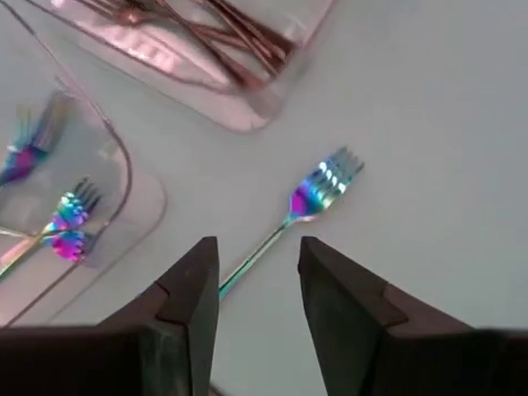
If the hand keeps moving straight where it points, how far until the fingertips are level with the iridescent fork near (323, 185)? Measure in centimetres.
15.1cm
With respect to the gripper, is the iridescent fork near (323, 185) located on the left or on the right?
Right
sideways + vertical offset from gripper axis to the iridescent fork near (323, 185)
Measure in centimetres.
Right by 5.8cm; down by 3.0cm
